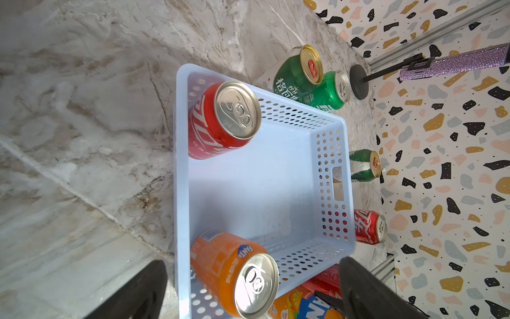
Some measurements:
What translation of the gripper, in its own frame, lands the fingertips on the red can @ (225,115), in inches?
Left 1.0in; up 2.1in; forward 4.1in.
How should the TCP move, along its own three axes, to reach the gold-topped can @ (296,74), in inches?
Right 2.5in; up 3.2in; forward 8.6in.
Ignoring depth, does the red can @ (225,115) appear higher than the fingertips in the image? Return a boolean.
True.
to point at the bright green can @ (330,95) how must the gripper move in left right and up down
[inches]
Right 5.3in; up 2.0in.
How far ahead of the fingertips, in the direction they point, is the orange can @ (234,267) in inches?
1.8in.
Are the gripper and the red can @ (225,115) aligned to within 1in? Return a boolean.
False
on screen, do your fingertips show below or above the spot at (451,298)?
Above.
